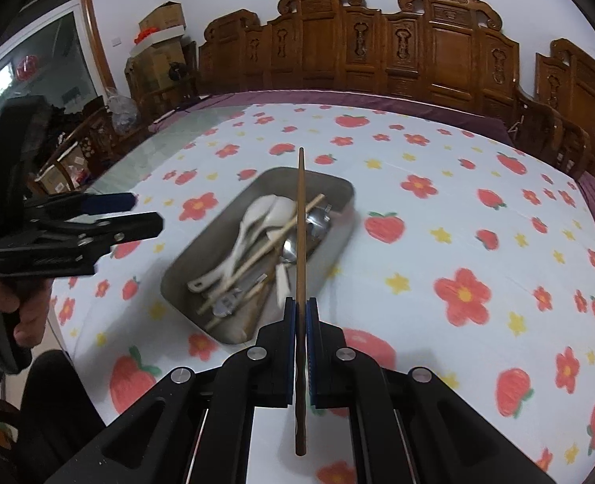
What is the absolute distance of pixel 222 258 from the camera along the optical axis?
0.276 m

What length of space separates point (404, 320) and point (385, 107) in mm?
943

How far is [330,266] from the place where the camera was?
247 mm

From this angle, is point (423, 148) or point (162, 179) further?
point (162, 179)

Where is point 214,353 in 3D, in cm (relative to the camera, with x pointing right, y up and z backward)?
(-8.0, -10.6, -20.6)

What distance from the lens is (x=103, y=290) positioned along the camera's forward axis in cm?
27.7

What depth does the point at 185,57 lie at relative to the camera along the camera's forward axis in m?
1.450

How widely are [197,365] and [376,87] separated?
1.305 m

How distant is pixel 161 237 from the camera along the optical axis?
33.0 cm

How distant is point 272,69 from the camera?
123.2 cm

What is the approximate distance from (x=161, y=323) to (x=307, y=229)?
7.69 inches

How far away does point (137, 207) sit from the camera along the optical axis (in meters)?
0.408

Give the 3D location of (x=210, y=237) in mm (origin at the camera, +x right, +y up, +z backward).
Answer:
(-94, 5, -250)

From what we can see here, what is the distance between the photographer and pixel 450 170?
1.124ft

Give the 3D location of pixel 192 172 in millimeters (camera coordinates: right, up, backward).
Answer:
(-214, 143, -452)

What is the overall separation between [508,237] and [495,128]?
849 mm

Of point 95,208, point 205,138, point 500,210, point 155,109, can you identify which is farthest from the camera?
point 155,109

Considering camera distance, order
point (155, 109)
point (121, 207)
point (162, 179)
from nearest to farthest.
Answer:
point (121, 207)
point (162, 179)
point (155, 109)

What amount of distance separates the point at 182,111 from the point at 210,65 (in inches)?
19.62

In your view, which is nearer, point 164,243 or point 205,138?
point 164,243

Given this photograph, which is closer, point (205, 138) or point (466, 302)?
point (466, 302)

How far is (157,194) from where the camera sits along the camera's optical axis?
423 mm

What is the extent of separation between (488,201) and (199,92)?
2084mm
